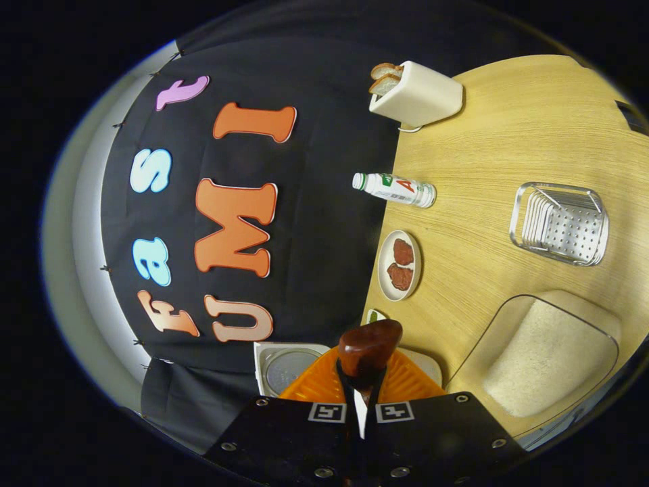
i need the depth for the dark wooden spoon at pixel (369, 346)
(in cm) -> 8.9
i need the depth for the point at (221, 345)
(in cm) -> 93.7
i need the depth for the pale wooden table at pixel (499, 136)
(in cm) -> 22.6
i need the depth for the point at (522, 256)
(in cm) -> 20.1
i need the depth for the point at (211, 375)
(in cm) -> 94.2
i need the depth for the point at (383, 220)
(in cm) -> 72.4
